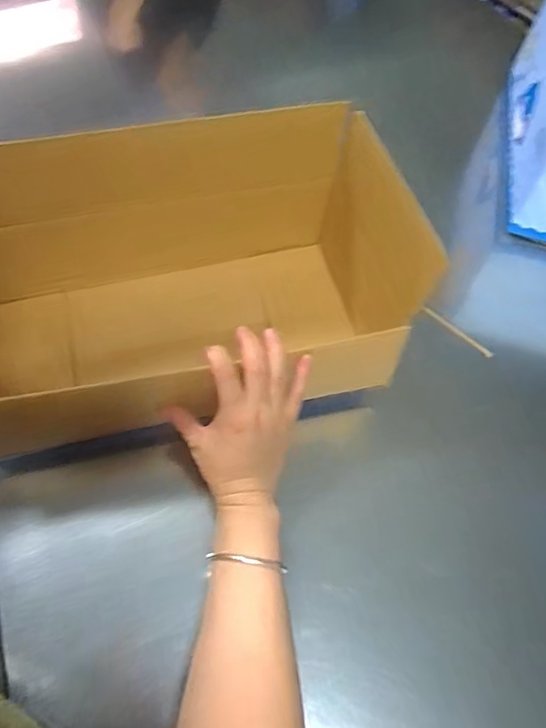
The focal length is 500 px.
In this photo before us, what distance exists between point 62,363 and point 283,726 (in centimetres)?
40.2

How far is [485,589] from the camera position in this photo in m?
0.501

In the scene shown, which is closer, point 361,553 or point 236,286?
point 361,553

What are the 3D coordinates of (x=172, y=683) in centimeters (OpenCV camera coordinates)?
(-8.0, 24.7, 41.6)

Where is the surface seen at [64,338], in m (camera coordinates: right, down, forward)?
(-0.243, -0.033, 0.577)

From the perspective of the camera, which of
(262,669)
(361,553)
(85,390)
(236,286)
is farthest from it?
(236,286)

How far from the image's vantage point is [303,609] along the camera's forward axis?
465mm

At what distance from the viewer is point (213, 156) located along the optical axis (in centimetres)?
47.3

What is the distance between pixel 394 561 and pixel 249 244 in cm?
38.2

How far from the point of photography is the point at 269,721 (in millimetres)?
348

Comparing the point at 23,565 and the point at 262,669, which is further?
the point at 23,565

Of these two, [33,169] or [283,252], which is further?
[283,252]

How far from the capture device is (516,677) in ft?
1.518

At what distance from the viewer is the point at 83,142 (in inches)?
16.65

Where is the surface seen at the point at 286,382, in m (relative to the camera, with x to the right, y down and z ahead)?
(0.010, 0.014, 0.444)

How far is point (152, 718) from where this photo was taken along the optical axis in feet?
1.322

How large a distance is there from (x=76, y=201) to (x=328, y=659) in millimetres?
474

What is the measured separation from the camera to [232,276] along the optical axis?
616mm

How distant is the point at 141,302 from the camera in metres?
0.600

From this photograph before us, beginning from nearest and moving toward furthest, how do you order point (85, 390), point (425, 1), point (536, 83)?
point (85, 390) < point (536, 83) < point (425, 1)

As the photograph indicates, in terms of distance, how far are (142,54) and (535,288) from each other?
1.992m

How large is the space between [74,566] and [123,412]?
0.143 m

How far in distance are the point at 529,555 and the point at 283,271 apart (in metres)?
0.393
